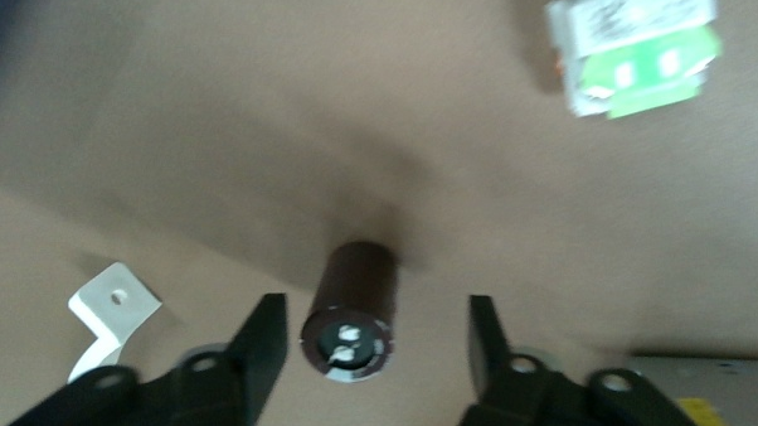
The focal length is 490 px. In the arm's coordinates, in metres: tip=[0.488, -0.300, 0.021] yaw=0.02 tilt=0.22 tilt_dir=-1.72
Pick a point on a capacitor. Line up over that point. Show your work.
Capacitor: at (353, 313)
Spot straight below the gripper: (376, 336)
Gap right in the image ~ -0.006 m
Gap up in the image ~ 0.015 m
Image right, in the arm's axes = (cos(yaw), sin(yaw)) = (cos(0.02), sin(0.02)) = (1.000, 0.020)
Image up, in the arm's axes = (-sin(yaw), cos(yaw)) = (-0.020, 1.000)
Move = gap right * image right + gap up * image up = -0.006 * (1.000, 0.020) + 0.015 * (-0.020, 1.000) = (-0.006, 0.015) m
Goal = tip + move = (0.488, -0.300) + (-0.006, 0.015) = (0.482, -0.285) m
Distance to move = sqrt((-0.006)**2 + 0.015**2) = 0.016 m
Lined up before the move (within 0.02 m)? 0.016 < 0.02, so yes
